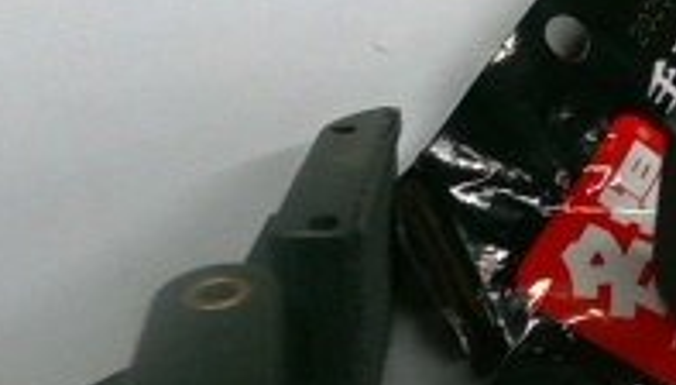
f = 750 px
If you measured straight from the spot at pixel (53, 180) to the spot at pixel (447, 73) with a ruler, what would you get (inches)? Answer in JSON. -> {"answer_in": 2.4}
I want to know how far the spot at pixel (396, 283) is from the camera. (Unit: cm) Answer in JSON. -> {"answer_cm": 9.5}
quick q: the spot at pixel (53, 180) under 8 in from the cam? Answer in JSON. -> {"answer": true}
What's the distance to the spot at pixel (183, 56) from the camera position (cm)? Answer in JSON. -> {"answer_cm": 12.0}
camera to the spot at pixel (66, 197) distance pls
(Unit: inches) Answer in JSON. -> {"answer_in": 4.2}
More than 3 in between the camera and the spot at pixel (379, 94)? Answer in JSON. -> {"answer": true}
